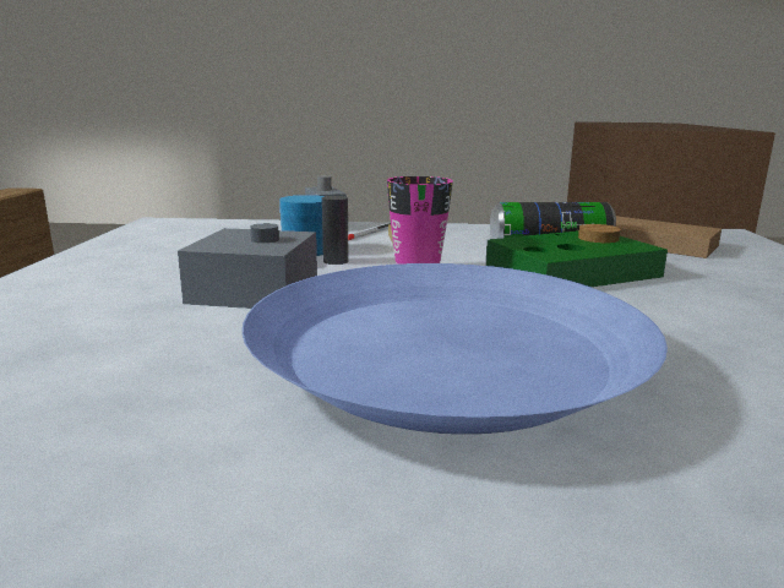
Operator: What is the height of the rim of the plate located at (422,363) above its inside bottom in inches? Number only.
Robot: 0.9
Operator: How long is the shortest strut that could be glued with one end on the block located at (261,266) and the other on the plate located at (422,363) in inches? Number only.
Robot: 0.8
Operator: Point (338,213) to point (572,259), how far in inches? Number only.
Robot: 9.1
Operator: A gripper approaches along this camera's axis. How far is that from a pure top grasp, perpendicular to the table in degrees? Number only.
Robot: 72
